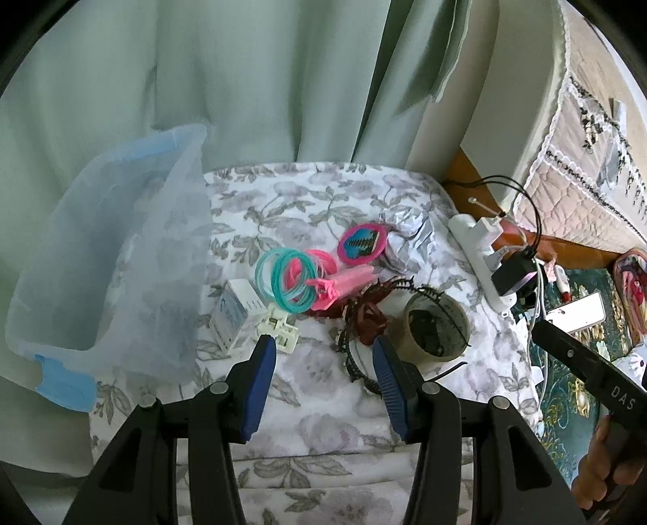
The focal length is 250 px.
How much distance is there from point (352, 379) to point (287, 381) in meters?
0.07

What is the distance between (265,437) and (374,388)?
0.414ft

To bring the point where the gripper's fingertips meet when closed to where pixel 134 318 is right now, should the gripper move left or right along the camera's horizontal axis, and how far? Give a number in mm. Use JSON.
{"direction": "left", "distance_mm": 117}

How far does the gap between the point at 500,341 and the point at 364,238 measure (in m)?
0.25

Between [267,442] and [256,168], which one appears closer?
[267,442]

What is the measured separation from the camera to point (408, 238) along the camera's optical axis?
1.021 feet

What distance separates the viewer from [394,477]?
0.551ft

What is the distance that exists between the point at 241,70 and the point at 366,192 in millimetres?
303

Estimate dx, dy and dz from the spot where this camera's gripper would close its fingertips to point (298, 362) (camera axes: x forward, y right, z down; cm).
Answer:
(12.8, -2.5, 5.8)

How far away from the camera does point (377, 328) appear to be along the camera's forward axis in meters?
0.26

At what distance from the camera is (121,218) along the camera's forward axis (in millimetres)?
308

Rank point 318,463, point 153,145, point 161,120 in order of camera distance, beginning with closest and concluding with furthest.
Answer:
1. point 318,463
2. point 153,145
3. point 161,120

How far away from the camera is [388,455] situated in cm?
19.5

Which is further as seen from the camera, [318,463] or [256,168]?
[256,168]

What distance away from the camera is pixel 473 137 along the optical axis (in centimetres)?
34.5

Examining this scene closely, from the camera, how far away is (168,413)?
0.06m

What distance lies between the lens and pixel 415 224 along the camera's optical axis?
11.88 inches

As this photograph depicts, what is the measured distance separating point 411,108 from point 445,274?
30.1cm

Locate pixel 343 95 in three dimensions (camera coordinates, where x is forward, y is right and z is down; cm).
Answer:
(31.5, 3.3, -28.6)

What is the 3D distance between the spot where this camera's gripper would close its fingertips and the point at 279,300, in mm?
108

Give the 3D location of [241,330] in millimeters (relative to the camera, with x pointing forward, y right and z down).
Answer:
(227, -77, 51)

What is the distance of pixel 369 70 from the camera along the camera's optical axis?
27.1 centimetres

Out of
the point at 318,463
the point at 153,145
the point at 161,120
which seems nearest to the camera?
the point at 318,463

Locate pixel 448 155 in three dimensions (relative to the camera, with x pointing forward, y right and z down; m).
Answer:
(0.432, 0.267, -0.257)

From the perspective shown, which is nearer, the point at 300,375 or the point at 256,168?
the point at 300,375

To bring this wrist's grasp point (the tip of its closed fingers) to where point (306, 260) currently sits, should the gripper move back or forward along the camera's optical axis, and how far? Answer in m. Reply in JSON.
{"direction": "forward", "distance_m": 0.127}

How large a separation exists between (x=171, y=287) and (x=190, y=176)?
0.394 feet
